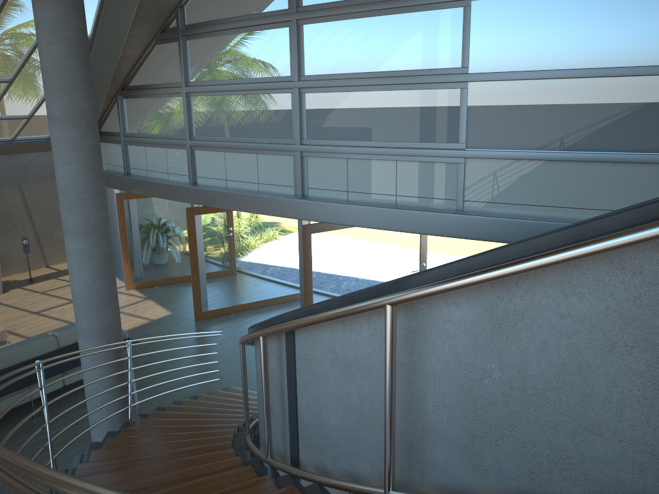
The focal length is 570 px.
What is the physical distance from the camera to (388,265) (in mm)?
8823

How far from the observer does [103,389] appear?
17.0 ft

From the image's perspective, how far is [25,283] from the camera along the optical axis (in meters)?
12.1

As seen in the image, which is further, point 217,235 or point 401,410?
point 217,235

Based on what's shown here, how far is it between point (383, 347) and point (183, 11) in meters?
8.66

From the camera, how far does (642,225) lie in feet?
4.17

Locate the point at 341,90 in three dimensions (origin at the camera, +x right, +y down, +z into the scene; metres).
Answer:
(0.16, -2.10, 7.63)

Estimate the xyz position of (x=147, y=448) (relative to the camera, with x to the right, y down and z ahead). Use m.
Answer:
(-1.28, 1.42, 4.02)

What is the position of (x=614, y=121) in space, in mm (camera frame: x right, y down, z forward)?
(3026, -1330, 6064)

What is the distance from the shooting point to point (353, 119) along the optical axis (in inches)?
301

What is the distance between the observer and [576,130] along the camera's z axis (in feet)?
20.5

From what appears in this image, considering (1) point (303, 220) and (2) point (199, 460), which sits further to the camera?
(1) point (303, 220)

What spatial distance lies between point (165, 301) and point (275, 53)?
204 inches

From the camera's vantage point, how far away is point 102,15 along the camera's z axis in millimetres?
8459

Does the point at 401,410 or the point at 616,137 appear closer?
the point at 401,410

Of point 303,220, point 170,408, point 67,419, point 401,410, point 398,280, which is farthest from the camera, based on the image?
point 303,220

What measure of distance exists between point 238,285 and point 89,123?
18.6 feet

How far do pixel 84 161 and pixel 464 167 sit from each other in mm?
4292

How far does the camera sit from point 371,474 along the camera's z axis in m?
2.30

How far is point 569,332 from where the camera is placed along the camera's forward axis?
154 cm

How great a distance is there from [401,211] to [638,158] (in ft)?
8.76

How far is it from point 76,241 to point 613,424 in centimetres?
443

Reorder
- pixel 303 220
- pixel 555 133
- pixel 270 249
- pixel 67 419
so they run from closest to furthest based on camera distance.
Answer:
pixel 555 133, pixel 67 419, pixel 303 220, pixel 270 249
